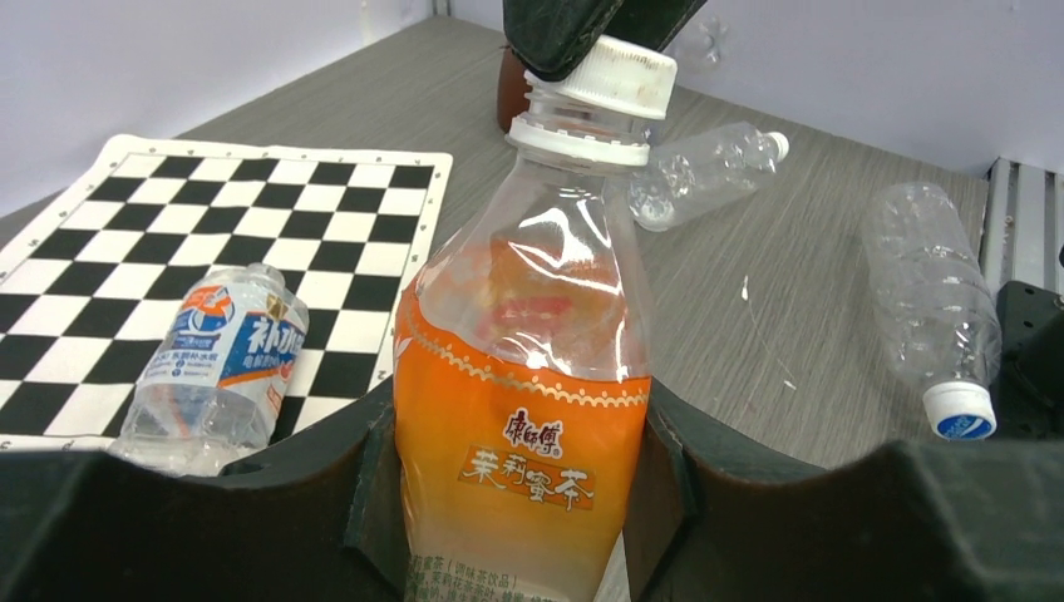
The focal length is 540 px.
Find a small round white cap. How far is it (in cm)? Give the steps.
Location: (622, 78)
Edges: (599, 105), (619, 41)
Size in the image = √((619 - 599)² + (105 - 41)²) = 67 px
Actual size ≈ 1.2 cm
Distance from the camera = focal length · actual size / size in the image = 540 · 1.2 / 67 = 9.7 cm
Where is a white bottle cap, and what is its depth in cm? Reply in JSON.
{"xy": [959, 406], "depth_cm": 29.9}
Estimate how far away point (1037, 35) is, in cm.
48.0
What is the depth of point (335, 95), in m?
0.611
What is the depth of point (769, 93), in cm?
61.8
